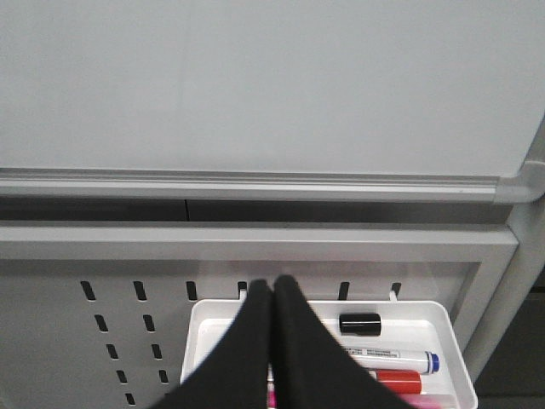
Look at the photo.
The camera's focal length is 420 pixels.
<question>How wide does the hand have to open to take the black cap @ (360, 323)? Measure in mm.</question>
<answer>Probably around 18 millimetres.</answer>
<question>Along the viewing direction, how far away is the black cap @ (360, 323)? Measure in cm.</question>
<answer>33.9 centimetres.</answer>
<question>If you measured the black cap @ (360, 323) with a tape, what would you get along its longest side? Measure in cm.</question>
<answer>My estimate is 3.3 centimetres.</answer>
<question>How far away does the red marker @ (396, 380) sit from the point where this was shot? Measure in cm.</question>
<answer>I'd estimate 30.8 centimetres.</answer>
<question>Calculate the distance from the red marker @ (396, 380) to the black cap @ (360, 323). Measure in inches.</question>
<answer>Around 1.9 inches, point to point.</answer>
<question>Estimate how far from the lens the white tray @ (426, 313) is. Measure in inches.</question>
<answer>Maybe 13.5 inches.</answer>
